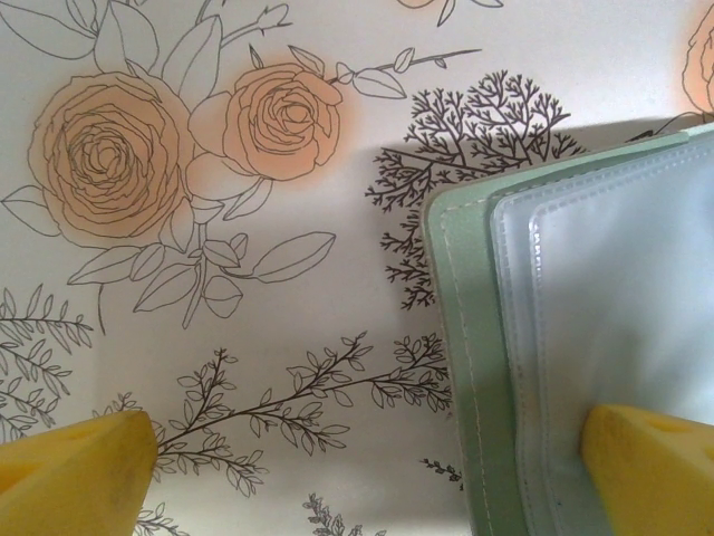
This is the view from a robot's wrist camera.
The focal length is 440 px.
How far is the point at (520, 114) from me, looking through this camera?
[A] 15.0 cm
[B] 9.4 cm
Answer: B
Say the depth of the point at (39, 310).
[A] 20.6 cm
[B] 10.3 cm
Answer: B
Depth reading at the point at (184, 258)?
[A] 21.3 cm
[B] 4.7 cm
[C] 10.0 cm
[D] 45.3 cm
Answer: C
